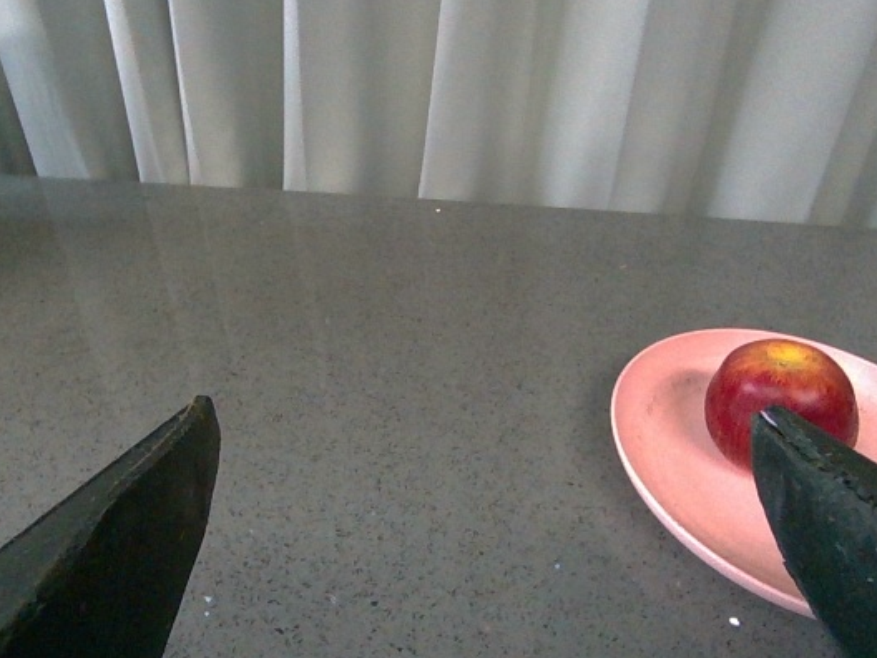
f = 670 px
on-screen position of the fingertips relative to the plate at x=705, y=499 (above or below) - Above.
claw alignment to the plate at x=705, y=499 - Right by 16 centimetres, down by 23 centimetres.
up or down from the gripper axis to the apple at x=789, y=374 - Down.
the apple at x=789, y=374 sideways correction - Right by 20 centimetres.
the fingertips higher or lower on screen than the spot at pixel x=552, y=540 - Higher.
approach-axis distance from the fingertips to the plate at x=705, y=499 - 19 centimetres.
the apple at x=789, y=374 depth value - 37 centimetres.
